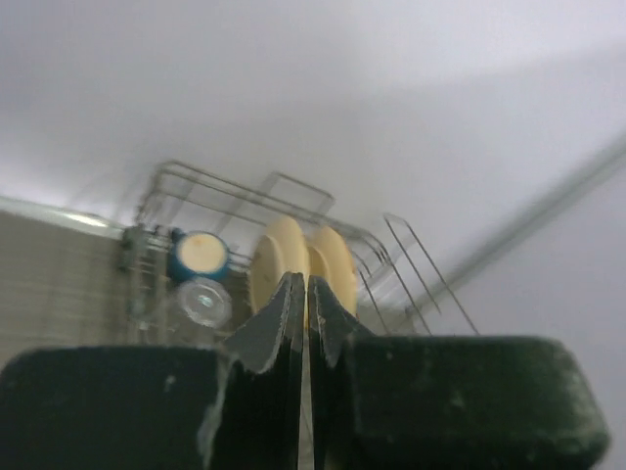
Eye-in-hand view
Query: ok so point [182, 21] and point [471, 117], which one is further away from the camera in this shot
Result: Of the pair point [182, 21] and point [471, 117], the one farther out is point [471, 117].
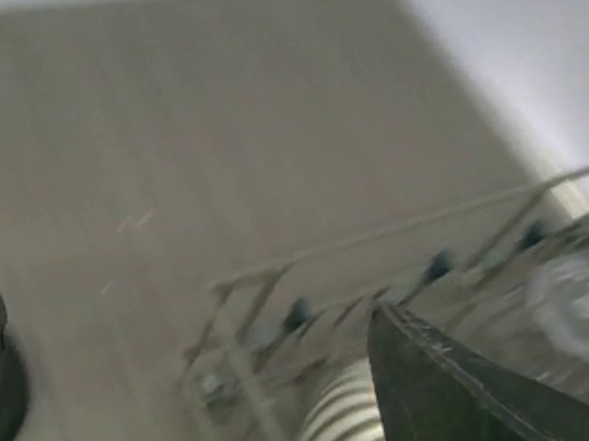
Query: ok so point [80, 287] and point [199, 115], which one is further away from the camera in this shot
Result: Of the pair point [80, 287] and point [199, 115], the one farther out is point [199, 115].
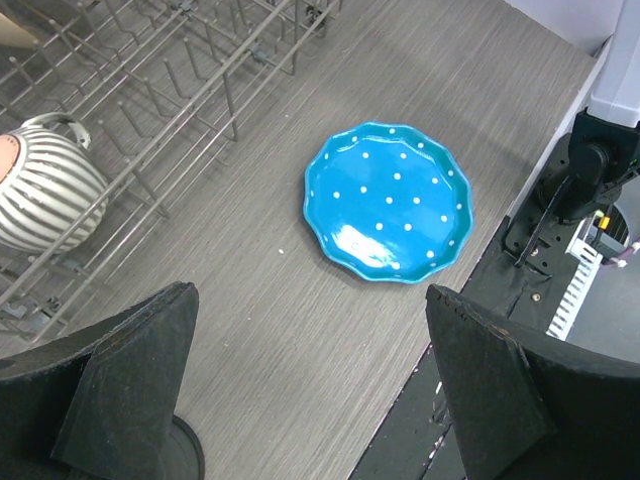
Query: ok so point [245, 413] and point [133, 388], which one is further away from the camera in this shot
Result: Of the pair point [245, 413] and point [133, 388], the one farther out is point [245, 413].
